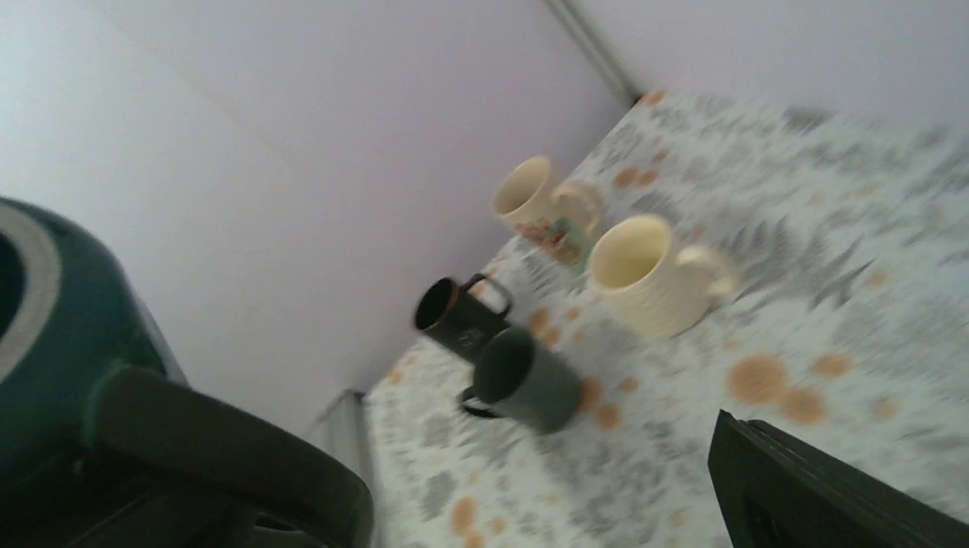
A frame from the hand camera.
Q1. Turning the photo upside down by flipping it top to bottom, on which side would the handle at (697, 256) appear, left or right? Return JSON.
A1. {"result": "right"}

Q2. With sorted(objs, key=lambda o: o.x), would the handle appear after or before a detection at the image's centre column? Return JSON.
A2. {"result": "after"}

Q3. If you read the photo like a line of Hebrew text, does the glossy yellow ceramic mug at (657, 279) come after or before the middle? Return JSON.
A3. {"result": "before"}

